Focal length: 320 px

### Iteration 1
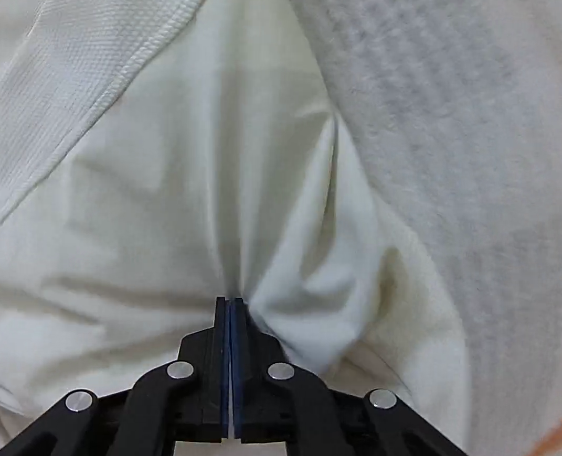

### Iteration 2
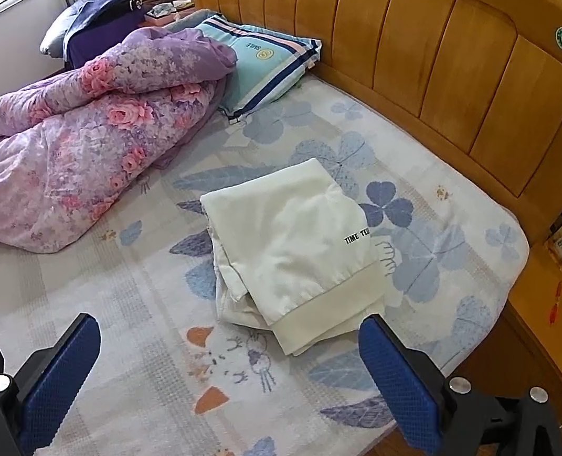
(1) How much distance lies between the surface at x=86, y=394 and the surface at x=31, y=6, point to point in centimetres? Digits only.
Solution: 441.3
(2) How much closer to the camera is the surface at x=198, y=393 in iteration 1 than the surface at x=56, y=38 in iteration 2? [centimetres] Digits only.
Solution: 238.5
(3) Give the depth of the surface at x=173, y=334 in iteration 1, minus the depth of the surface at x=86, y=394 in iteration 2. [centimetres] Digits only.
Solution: -38.1
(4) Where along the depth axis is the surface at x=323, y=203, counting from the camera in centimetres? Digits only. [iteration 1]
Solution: 11.9
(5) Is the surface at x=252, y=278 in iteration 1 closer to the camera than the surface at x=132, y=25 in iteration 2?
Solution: yes
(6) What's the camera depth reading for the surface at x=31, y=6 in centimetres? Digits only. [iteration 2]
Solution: 242.3
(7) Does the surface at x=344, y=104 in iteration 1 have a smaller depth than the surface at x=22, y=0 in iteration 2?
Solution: yes
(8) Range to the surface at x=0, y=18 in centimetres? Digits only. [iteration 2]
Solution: 220.8
